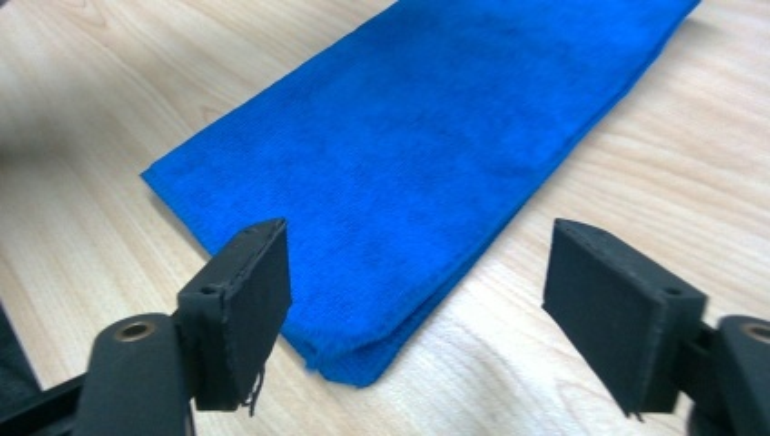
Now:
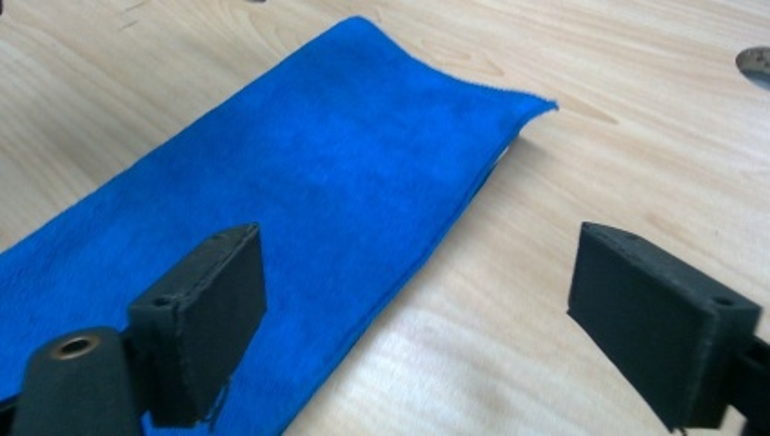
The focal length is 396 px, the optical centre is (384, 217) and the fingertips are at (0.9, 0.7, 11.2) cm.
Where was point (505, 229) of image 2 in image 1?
[686, 84]
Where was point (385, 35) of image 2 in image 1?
out of view
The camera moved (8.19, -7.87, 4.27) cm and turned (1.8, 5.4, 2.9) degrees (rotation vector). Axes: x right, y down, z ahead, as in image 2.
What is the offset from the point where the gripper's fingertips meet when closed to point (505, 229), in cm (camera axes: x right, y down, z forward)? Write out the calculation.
Match in image 1: (686, 84)
Lens distortion: small
Without the rotation = (686, 84) rotated by (-1.8, -5.4, -2.9) degrees = (622, 92)
Shift in y = 92 - 229 = -137 px
Pixels from centre = 92 - 217 = -125 px
Depth = (focal length * move down - pixels from centre * move ahead) / shift = (396 * (-7.87) - (-125) * 4.27) / (-137) = (-3116.52 - (-533.75)) / (-137) = -2582.77 / (-137) = 18.9 cm
Right of the camera = (x - centre x) * depth / focal length = (505 - 384) * 18.9 / 396 = 5.8 cm
Down from the camera = (y - centre y) * depth / focal length = (229 - 217) * 18.9 / 396 = 0.6 cm
Offset = (right, down, depth) - fingertips = (5.8, 0.6, 18.9) - (0.9, 0.7, 11.2) = (4.9, -0.1, 7.7) cm
Is that point where the fingertips would close? no
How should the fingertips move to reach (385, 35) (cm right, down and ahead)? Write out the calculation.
Match in image 1: out of view, so can't triangulate
Depth by eye: about 25.0 cm
Right of the camera = (x - centre x) * depth / focal length = (385 - 384) * 25.0 / 396 = 0.1 cm
Down from the camera = (y - centre y) * depth / focal length = (35 - 217) * 25.0 / 396 = -11.5 cm
Offset = (right, down, depth) - fingertips = (0.1, -11.5, 25.0) - (0.9, 0.7, 11.2) = (-0.8, -12.2, 13.8) cm
Is that point where the fingertips would close? no
